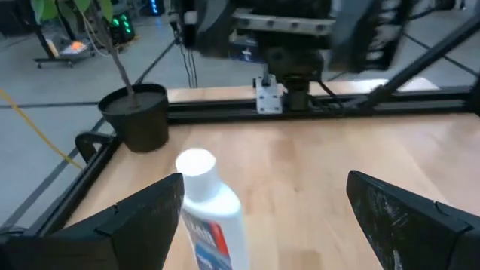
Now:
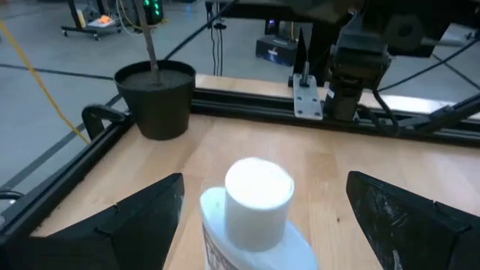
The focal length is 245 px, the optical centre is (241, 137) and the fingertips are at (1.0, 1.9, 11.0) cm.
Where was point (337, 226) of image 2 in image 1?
[295, 196]
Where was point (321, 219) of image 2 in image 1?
[282, 192]
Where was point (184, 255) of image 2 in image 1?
[176, 251]
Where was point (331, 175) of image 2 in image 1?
[290, 157]
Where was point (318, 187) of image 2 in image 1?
[280, 168]
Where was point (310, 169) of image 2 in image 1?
[273, 155]
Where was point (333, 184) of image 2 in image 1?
[292, 164]
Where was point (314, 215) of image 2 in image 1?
[277, 190]
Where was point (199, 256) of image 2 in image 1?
[187, 251]
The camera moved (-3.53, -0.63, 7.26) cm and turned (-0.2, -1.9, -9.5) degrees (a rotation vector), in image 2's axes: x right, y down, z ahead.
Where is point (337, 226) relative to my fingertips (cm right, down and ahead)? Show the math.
Match in image 1: (295, 196)
Lens distortion: small
Without the rotation = (295, 196) rotated by (0.2, 1.9, 9.5) degrees = (293, 204)
Parallax in x = 293 - 337 = -44 px
Pixels from centre = 293 - 241 = 52 px
Depth = (focal length * move right - pixels from centre * move ahead) / parallax = (245 * (-3.53) - 52 * 7.26) / (-44) = (-864.85 - 377.52) / (-44) = -1242.37 / (-44) = 28.2 cm
Right of the camera = (x - centre x) * depth / focal length = (337 - 241) * 28.2 / 245 = 11.0 cm
Down from the camera = (y - centre y) * depth / focal length = (226 - 137) * 28.2 / 245 = 10.2 cm
Offset = (right, down, depth) - fingertips = (11.0, 10.2, 28.2) - (1.0, 1.9, 11.0) = (10.0, 8.3, 17.2) cm
Is that point where the fingertips would close? no
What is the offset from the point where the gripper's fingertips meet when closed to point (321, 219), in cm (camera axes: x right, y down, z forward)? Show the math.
Match in image 1: (282, 192)
Lens distortion: small
Without the rotation = (282, 192) rotated by (0.2, 1.9, 9.5) degrees = (281, 198)
Parallax in x = 281 - 321 = -40 px
Pixels from centre = 281 - 241 = 40 px
Depth = (focal length * move right - pixels from centre * move ahead) / parallax = (245 * (-3.53) - 40 * 7.26) / (-40) = (-864.85 - 290.4) / (-40) = -1155.25 / (-40) = 28.9 cm
Right of the camera = (x - centre x) * depth / focal length = (321 - 241) * 28.9 / 245 = 9.4 cm
Down from the camera = (y - centre y) * depth / focal length = (219 - 137) * 28.9 / 245 = 9.7 cm
Offset = (right, down, depth) - fingertips = (9.4, 9.7, 28.9) - (1.0, 1.9, 11.0) = (8.4, 7.8, 17.9) cm
Is that point where the fingertips would close? no
